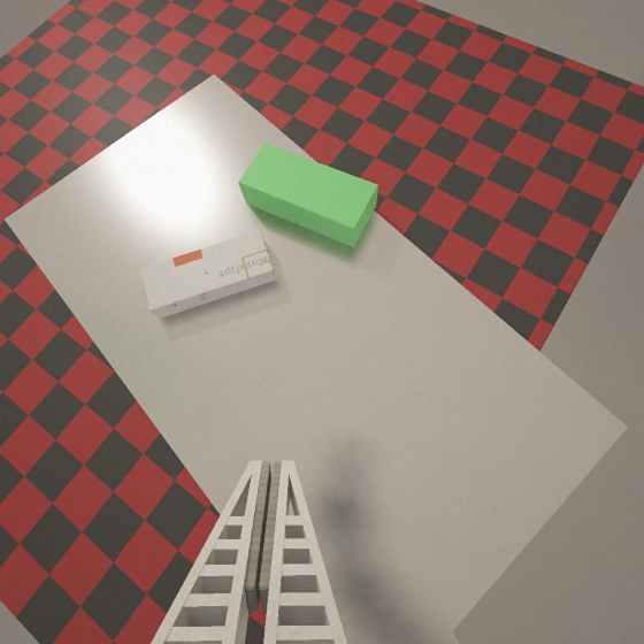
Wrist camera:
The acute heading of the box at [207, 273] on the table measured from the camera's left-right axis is 19 deg.
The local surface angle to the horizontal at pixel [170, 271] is 0 deg.
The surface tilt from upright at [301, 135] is 90 deg.
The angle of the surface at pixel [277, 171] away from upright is 90 deg.
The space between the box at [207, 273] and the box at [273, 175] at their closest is 0.03 meters.
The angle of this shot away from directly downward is 19 deg.
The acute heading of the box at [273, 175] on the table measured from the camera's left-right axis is 27 deg.
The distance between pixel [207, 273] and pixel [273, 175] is 0.12 meters.
